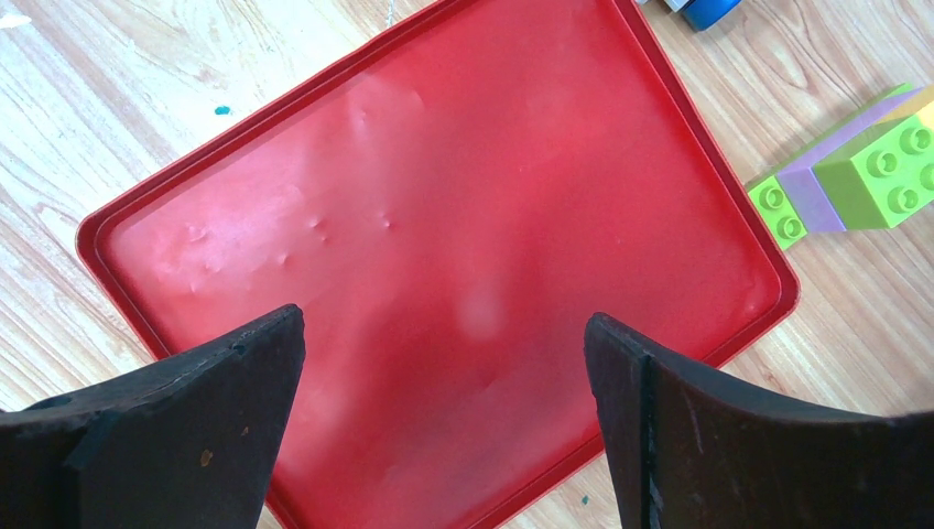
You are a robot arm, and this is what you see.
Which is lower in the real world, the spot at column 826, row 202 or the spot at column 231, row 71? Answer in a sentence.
The spot at column 231, row 71 is lower.

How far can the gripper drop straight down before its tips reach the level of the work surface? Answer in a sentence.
The tips are 58 mm up.

